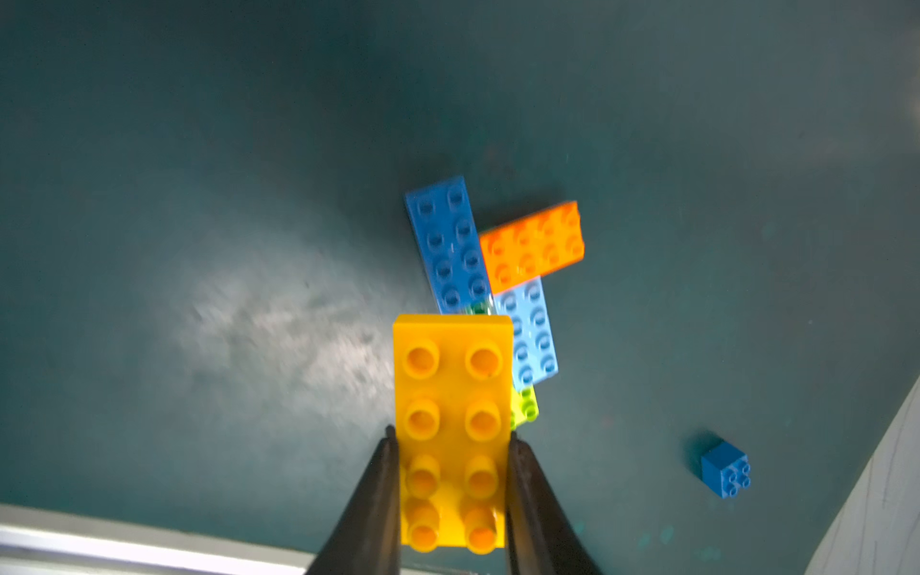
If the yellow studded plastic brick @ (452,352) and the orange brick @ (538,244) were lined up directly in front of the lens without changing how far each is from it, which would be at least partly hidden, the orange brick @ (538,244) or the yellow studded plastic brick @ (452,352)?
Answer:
the orange brick
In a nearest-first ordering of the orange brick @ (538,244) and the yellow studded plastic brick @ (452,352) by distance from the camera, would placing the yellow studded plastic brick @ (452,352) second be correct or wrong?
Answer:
wrong
